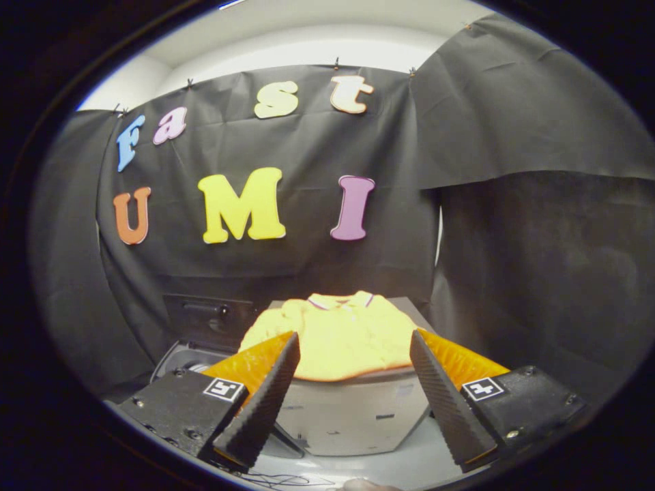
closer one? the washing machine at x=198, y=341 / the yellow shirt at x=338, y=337 the yellow shirt
